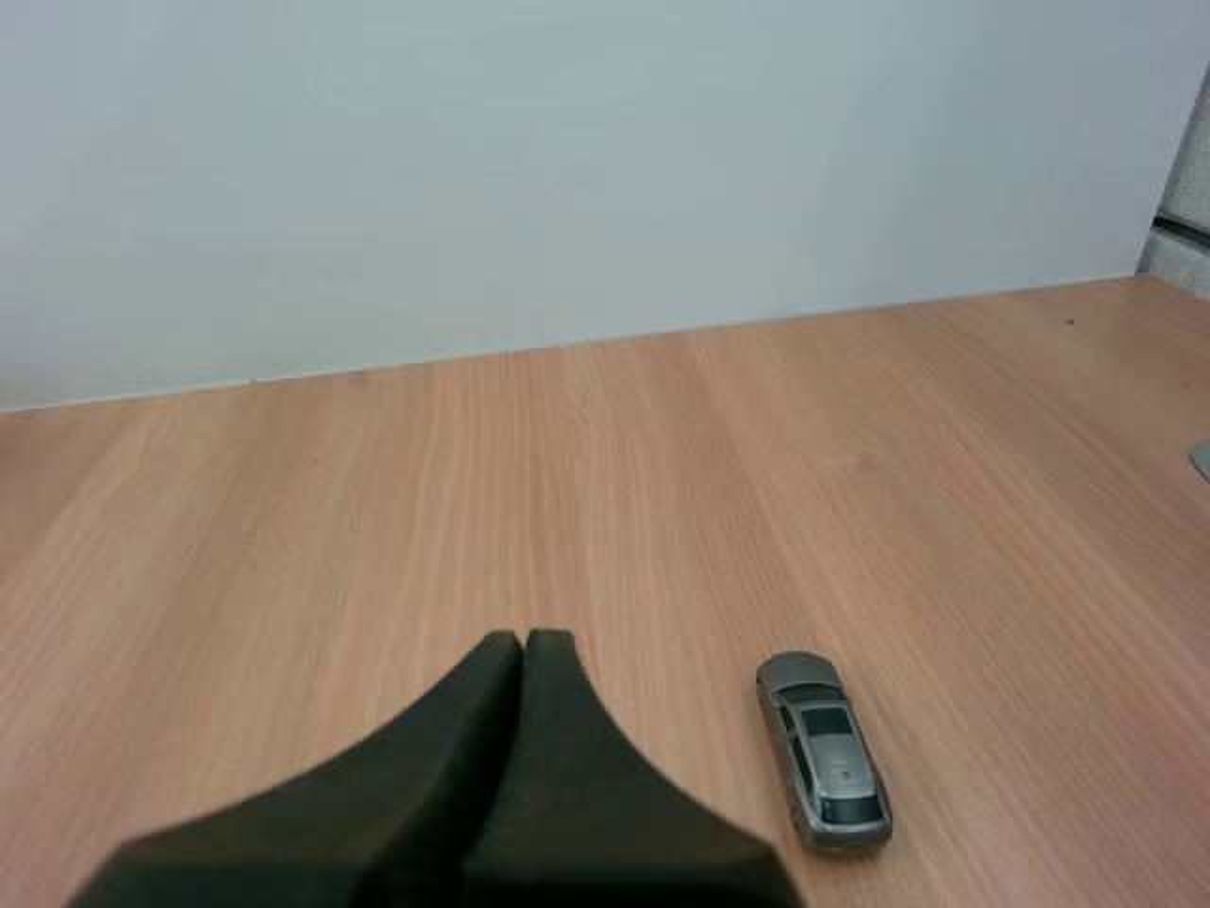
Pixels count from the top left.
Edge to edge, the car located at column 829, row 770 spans 2.6 cm.
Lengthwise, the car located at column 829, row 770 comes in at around 6.6 cm.
